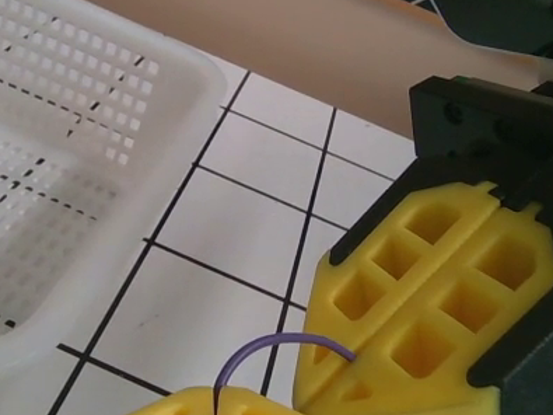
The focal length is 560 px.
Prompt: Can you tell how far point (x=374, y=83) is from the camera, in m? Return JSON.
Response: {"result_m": 0.641}

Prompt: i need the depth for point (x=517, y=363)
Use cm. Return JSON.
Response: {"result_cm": 10.0}

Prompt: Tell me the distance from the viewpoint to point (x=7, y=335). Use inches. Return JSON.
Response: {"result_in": 6.8}

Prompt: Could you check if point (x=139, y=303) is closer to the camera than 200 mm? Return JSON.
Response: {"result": false}

